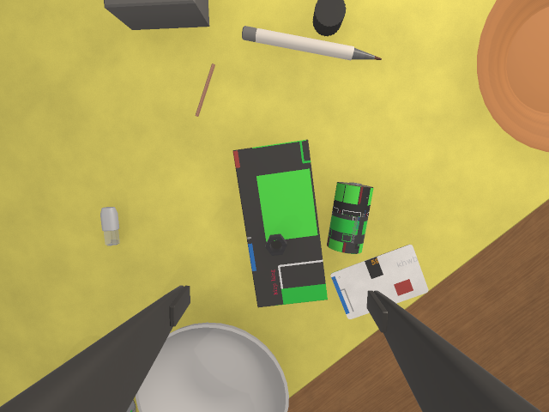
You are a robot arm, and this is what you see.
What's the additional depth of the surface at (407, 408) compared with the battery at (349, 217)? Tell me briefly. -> About 110.8 cm.
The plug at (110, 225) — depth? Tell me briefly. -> Around 30.7 cm.
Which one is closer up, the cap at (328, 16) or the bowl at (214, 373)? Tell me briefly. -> The cap, I think.
